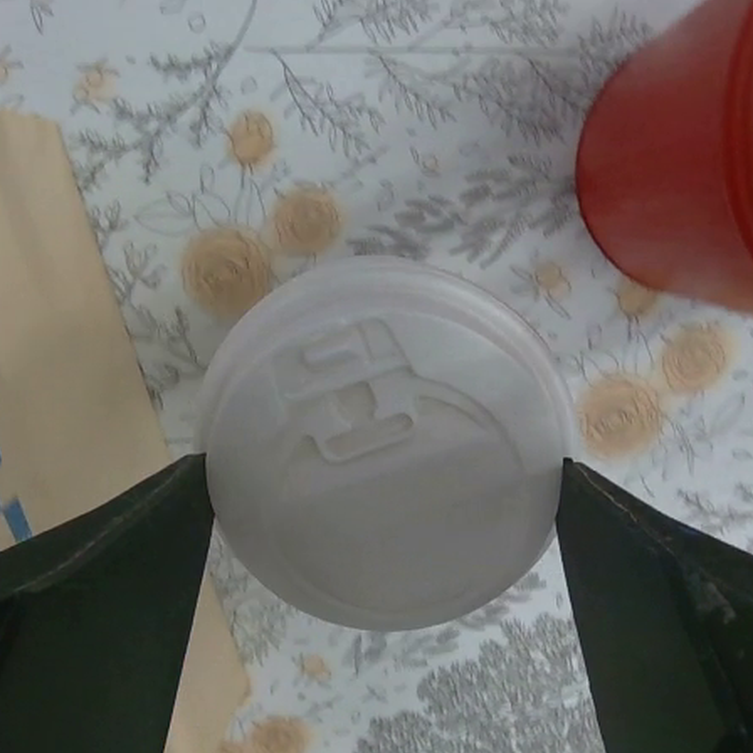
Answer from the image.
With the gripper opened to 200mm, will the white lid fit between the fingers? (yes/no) yes
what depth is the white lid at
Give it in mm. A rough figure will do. I'd say 139mm.
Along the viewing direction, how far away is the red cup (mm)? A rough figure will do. Maybe 166mm.
